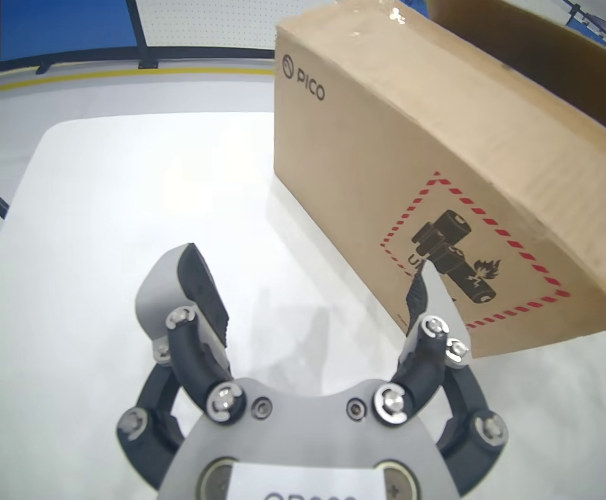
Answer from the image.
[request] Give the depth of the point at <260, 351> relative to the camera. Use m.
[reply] Around 0.201 m
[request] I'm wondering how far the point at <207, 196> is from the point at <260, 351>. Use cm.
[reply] Around 19.5 cm
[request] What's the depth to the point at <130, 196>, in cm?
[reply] Around 26.2 cm
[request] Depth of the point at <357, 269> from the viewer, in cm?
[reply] Around 25.2 cm
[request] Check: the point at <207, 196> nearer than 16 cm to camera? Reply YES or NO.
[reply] NO
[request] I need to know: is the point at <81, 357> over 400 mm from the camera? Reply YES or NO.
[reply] NO
